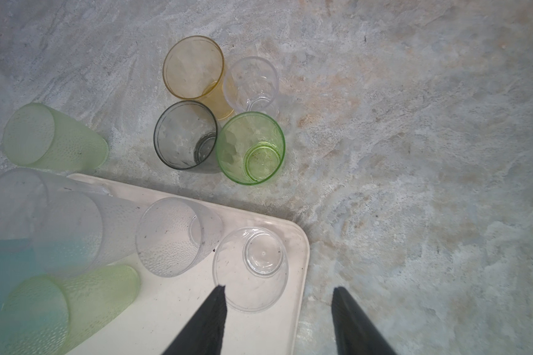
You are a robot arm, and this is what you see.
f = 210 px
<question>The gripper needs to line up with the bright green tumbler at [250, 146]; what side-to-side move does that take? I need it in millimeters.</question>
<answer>Maybe 37 mm left.</answer>
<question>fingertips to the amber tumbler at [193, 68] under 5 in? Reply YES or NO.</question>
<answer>NO</answer>
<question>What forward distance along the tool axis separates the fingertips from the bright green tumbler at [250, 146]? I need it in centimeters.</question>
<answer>21.6 cm from the fingertips.</answer>
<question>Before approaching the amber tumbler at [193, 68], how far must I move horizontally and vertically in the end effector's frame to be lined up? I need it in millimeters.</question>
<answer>It's 100 mm left and 88 mm up in the gripper's frame.</answer>
